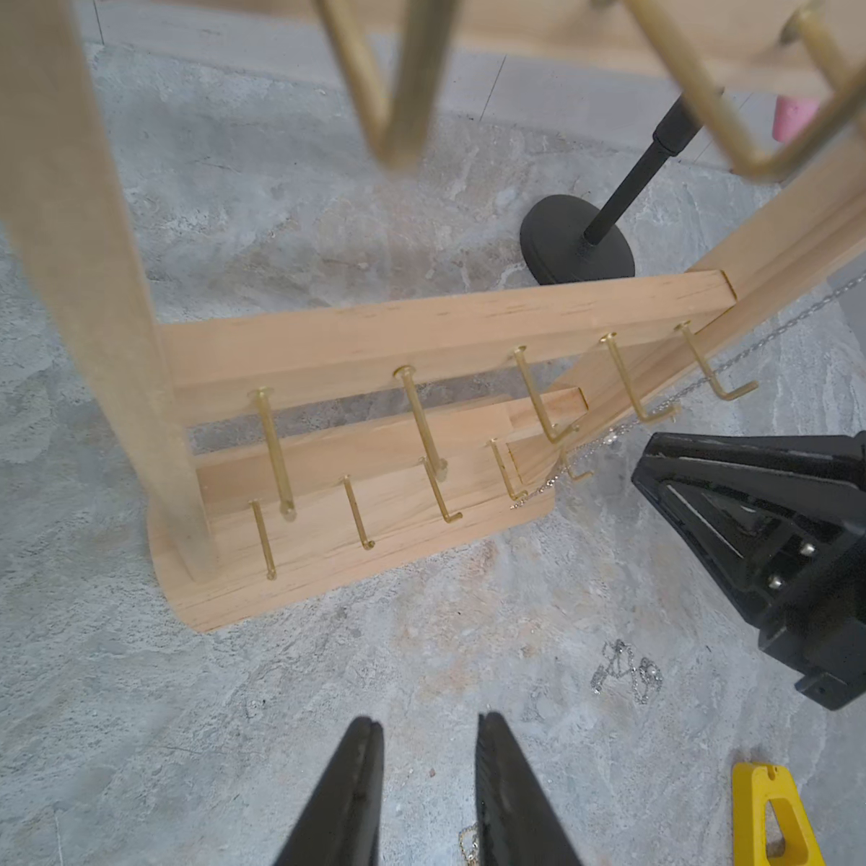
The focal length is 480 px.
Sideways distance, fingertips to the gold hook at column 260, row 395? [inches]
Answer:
1.6 left
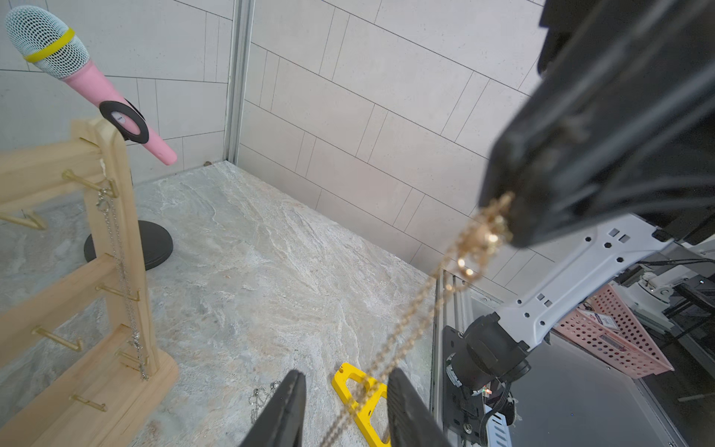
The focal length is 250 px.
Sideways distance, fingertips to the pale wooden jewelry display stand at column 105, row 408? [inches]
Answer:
9.3 left
